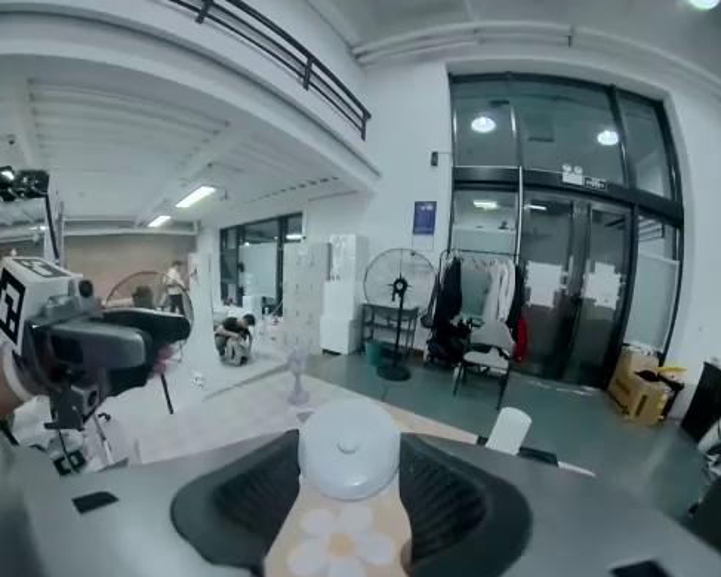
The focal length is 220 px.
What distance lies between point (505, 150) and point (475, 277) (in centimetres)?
195.4

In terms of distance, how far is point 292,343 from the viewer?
3.69 meters

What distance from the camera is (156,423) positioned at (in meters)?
0.44

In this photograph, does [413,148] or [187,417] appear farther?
[413,148]

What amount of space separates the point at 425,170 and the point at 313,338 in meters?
2.98

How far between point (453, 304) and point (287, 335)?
8.985 ft

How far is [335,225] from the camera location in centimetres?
365.9

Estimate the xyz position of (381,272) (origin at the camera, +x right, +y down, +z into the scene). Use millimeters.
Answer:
(255, -193, 2764)

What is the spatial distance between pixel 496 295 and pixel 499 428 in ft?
7.90

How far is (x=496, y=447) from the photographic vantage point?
0.35 meters

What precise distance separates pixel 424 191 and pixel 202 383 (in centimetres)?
389.2

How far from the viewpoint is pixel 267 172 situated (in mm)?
3227

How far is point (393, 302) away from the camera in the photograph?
2883 millimetres

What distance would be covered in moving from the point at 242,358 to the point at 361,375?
6.262ft

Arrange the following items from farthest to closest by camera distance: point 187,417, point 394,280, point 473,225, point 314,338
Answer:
point 314,338 → point 473,225 → point 394,280 → point 187,417

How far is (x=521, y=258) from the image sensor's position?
258.3cm

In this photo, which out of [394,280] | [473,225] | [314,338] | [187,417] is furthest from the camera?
[314,338]

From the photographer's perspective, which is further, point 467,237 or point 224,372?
point 467,237

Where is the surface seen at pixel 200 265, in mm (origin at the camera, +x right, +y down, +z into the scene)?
(-4562, -797, 5640)

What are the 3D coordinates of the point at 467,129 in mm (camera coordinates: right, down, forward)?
(1609, -2462, 2986)

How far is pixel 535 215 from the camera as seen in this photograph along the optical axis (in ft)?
8.59

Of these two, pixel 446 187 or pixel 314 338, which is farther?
pixel 314 338

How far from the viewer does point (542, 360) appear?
259.8cm
